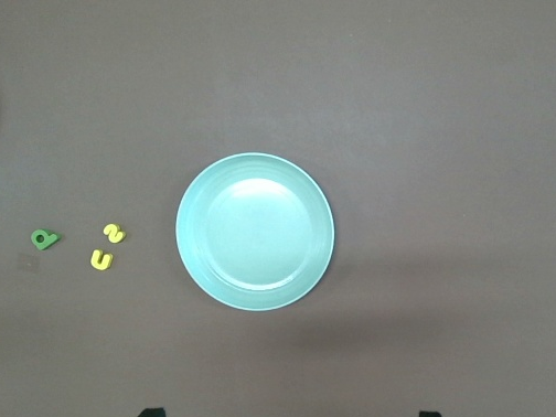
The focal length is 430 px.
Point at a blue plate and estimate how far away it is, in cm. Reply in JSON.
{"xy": [254, 228], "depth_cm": 55.5}
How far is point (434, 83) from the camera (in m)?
0.522
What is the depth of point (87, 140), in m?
0.545
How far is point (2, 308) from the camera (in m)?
0.589
